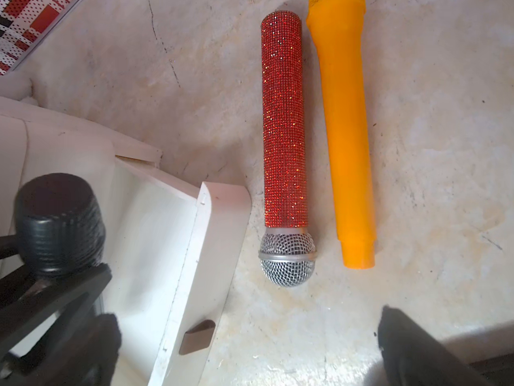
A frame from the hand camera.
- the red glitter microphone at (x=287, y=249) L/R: right
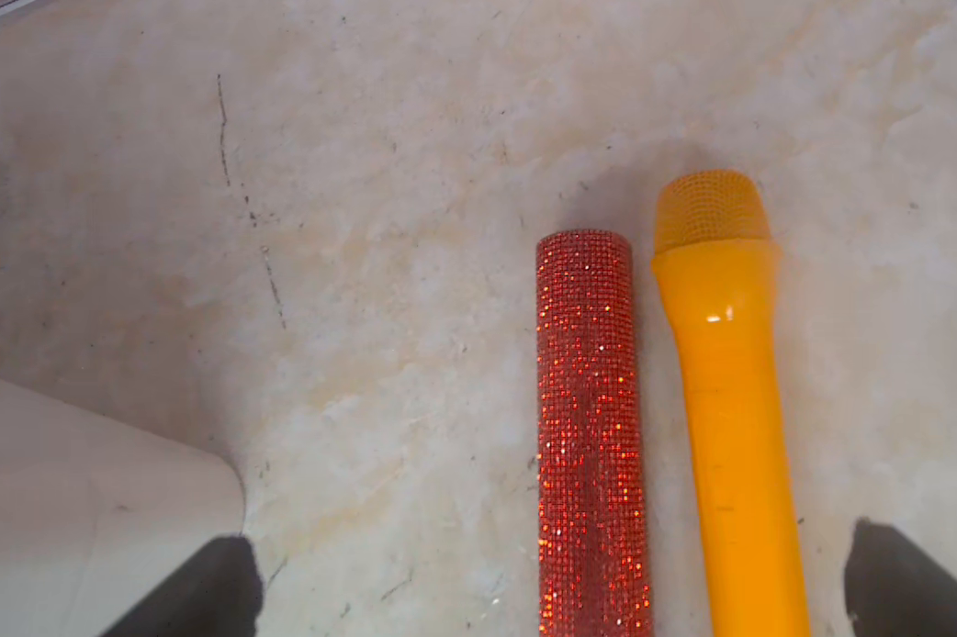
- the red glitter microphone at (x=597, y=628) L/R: right
